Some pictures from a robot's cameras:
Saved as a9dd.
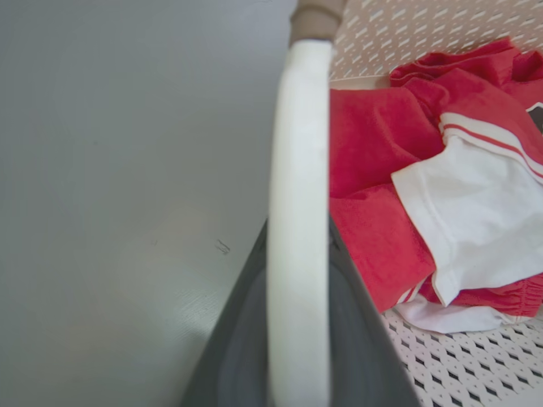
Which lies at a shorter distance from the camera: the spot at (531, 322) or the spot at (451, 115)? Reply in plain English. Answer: Looks like the spot at (451, 115).
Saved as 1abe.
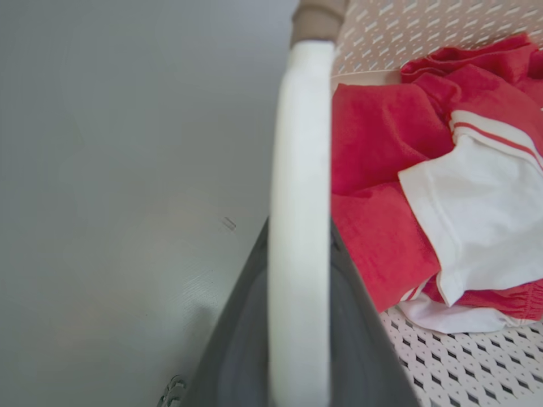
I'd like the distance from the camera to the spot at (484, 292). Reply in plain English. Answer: I'd say 17.2 cm.
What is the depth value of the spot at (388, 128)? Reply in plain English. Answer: Somewhere near 14.3 cm.
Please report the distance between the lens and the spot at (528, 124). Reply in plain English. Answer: Depth: 13.9 cm.
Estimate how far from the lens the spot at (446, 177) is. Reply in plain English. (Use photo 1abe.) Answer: The spot at (446, 177) sits about 14.0 cm away.
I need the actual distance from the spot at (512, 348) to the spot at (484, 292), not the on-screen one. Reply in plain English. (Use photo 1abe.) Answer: Roughly 3.6 cm.
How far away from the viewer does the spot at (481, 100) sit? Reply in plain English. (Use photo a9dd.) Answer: 14.2 cm.
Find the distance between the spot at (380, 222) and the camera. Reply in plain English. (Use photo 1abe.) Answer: The camera is 14.6 cm from the spot at (380, 222).
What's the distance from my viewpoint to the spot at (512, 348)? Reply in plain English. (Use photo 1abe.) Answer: 15.9 cm from the camera.
